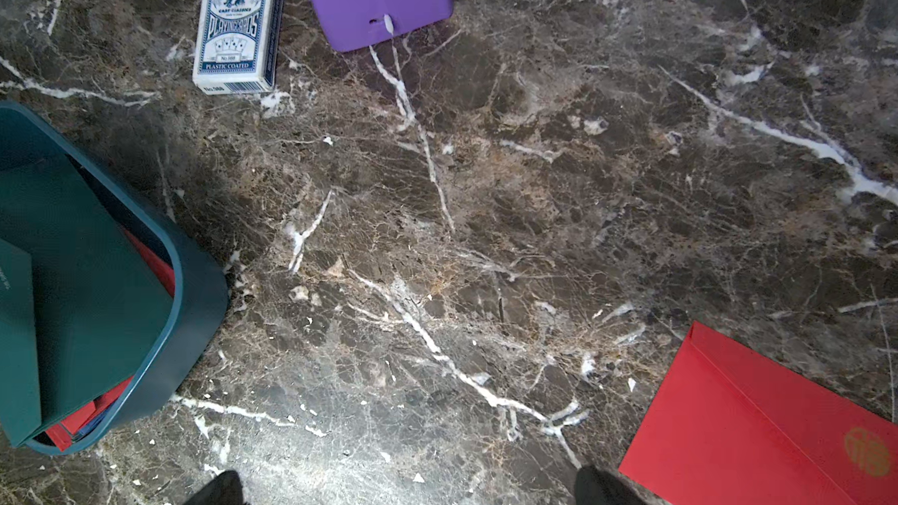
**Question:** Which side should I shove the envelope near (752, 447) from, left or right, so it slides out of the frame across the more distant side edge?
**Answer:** right

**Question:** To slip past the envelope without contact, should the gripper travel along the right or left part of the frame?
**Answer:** left

